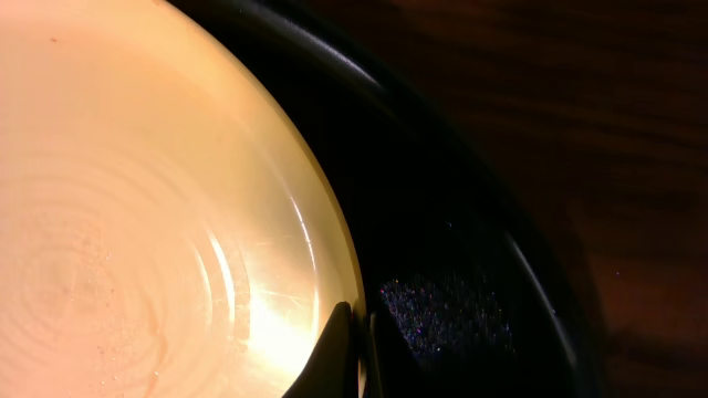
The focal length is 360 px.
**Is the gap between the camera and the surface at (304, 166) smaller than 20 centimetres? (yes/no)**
yes

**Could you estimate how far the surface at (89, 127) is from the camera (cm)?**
roughly 9.9 centimetres

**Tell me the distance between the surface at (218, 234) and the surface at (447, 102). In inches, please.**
roughly 3.0 inches

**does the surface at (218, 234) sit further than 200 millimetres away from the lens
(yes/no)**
no

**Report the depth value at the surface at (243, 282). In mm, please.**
roughly 106 millimetres

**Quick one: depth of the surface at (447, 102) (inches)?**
roughly 3.9 inches

